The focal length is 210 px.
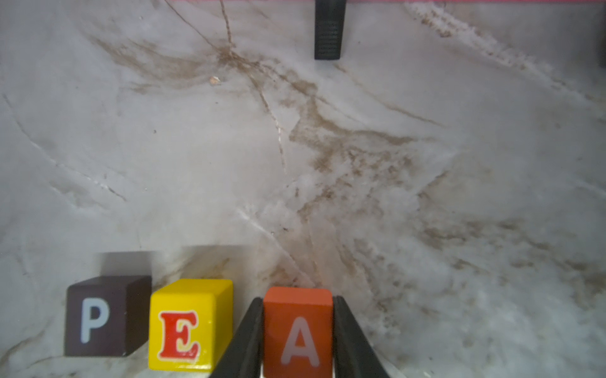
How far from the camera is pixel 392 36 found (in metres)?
0.110

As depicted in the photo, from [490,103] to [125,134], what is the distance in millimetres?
190

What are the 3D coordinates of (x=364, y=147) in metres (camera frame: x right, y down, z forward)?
(0.033, -0.019, 0.107)

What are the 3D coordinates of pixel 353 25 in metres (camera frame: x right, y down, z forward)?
(0.029, -0.080, 0.112)

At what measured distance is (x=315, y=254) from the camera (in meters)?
0.104

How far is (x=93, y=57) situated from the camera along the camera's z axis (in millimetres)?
123

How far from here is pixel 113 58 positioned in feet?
0.401

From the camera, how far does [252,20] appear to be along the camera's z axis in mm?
117

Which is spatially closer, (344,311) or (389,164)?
(344,311)

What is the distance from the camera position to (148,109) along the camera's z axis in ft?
0.387

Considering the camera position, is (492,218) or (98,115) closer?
(492,218)

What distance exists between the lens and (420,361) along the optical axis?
96 millimetres

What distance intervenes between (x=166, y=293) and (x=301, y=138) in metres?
0.089

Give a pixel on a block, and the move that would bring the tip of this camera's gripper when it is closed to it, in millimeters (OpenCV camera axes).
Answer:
[297, 330], offset (-1, 2, -11)

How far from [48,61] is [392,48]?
197 millimetres

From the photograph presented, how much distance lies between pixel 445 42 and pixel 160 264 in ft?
0.591

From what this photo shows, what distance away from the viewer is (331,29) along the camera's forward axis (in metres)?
0.096
